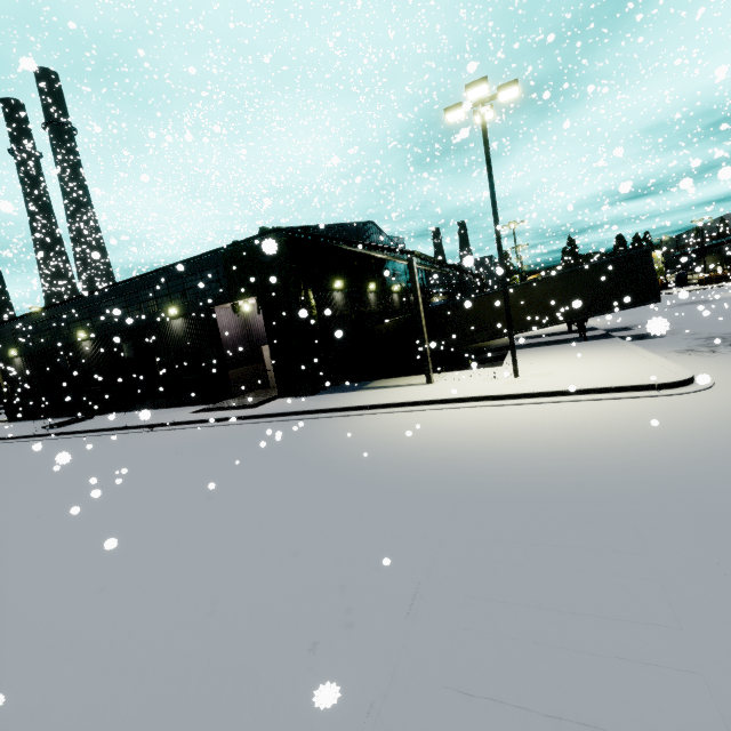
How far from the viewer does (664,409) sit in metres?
8.52

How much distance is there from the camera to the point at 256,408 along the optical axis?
1667 centimetres

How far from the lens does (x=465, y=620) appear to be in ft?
12.1

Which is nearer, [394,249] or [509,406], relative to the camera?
[509,406]

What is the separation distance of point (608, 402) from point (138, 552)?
437 inches

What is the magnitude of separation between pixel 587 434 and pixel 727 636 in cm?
514

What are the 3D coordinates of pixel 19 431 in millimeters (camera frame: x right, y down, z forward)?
(-22244, 4228, 23531)

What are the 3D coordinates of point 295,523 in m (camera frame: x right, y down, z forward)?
(-1.19, 2.67, 6.18)

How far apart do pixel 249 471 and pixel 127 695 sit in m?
5.77

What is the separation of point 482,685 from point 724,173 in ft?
15.4

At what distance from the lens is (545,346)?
67.0 ft

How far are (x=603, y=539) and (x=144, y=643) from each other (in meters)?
5.52

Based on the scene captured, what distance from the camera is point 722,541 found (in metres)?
4.14

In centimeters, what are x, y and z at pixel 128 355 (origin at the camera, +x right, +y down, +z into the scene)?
(-1480, -61, 2283)

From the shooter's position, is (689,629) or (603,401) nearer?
(689,629)

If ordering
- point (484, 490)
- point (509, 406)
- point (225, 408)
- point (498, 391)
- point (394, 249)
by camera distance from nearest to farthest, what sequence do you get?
point (484, 490), point (509, 406), point (498, 391), point (394, 249), point (225, 408)

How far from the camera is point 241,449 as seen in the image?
11.3 meters

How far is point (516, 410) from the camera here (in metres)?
10.4

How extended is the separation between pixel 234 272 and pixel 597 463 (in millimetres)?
17215

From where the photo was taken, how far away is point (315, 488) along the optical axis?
24.6 feet

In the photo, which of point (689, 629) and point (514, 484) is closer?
point (689, 629)

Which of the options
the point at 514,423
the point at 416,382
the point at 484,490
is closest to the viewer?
the point at 484,490

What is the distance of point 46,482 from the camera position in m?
11.4
